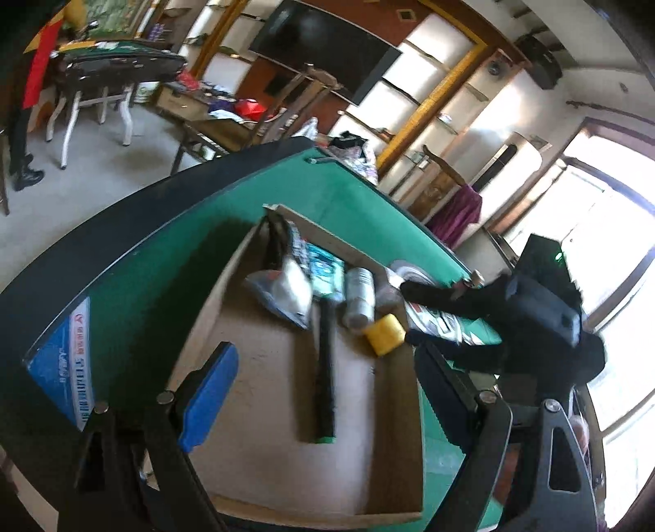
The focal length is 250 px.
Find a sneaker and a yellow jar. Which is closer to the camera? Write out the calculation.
Sneaker: at (409, 272), depth ~ 48.5 cm
Yellow jar: at (384, 336), depth ~ 26.4 cm
Depths: 26.4 < 48.5
Closer: yellow jar
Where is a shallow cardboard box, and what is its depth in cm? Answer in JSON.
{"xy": [262, 413], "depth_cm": 16.3}
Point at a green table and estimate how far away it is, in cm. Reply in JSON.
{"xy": [164, 254], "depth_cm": 19.8}
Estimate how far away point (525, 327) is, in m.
0.120
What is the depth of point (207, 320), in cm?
16.7
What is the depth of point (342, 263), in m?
0.322
